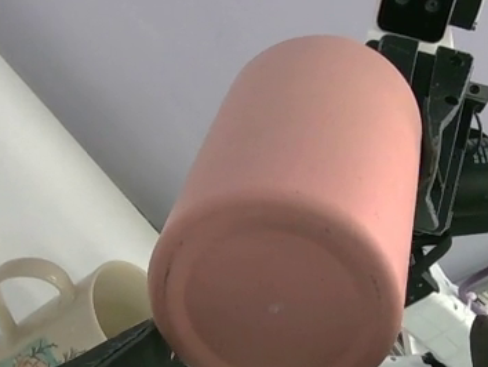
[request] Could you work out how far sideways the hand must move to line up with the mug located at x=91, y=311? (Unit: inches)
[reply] 6.3 in left.
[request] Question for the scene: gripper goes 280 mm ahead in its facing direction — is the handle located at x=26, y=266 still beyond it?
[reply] No.
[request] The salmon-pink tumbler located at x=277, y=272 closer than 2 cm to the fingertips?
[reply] No.
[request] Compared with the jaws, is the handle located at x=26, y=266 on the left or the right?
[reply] Left.
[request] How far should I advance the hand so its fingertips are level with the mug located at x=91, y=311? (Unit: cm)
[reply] Around 13.4 cm.
